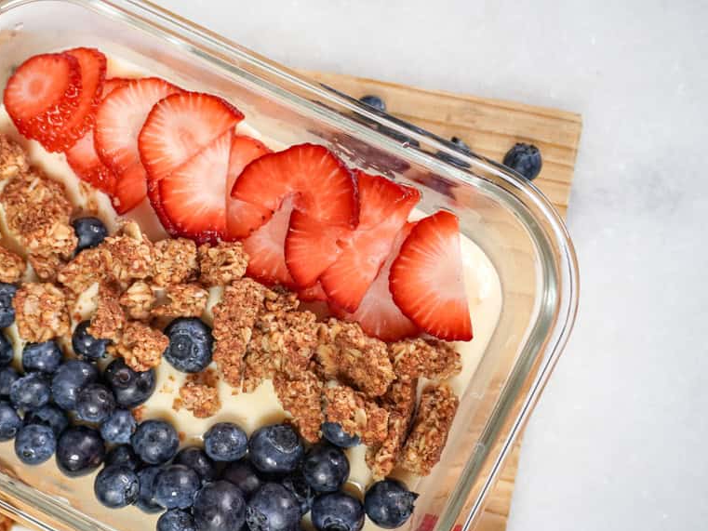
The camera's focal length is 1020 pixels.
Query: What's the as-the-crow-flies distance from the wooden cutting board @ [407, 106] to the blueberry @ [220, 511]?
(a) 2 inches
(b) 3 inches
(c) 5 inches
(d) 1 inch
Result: c
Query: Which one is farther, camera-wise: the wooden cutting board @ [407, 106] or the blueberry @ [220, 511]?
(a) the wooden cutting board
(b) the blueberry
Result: a
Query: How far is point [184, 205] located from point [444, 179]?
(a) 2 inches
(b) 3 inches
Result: b
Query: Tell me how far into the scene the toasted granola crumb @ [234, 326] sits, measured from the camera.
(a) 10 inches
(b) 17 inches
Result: a
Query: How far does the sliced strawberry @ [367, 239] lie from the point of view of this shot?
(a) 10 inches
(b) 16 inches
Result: a
